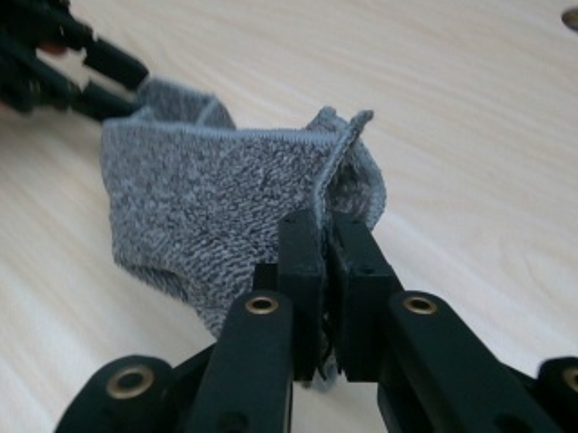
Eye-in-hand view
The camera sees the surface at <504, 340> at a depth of 0.194 m.
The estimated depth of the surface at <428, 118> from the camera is 0.279 m.
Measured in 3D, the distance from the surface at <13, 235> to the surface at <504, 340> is 0.277 m.
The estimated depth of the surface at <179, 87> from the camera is 0.277 m.
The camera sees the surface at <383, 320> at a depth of 0.073 m.
